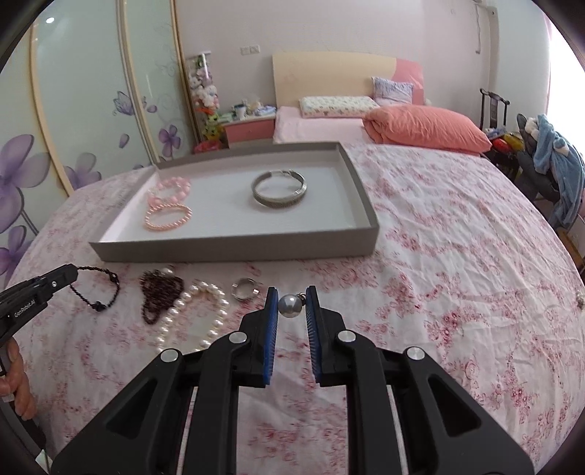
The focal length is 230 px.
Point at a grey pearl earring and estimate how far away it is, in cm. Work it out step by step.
Location: (289, 303)
Edge pixels: (291, 293), (293, 317)
Size in pixels = √((293 - 291)² + (317 - 293)²) = 24 px
True size ≈ 1.3 cm
Distance from the camera = focal length · true size / size in pixels = 230 · 1.3 / 24 = 12.5 cm
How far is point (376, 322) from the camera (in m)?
0.152
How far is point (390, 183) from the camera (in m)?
0.288
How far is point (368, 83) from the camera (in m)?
1.693
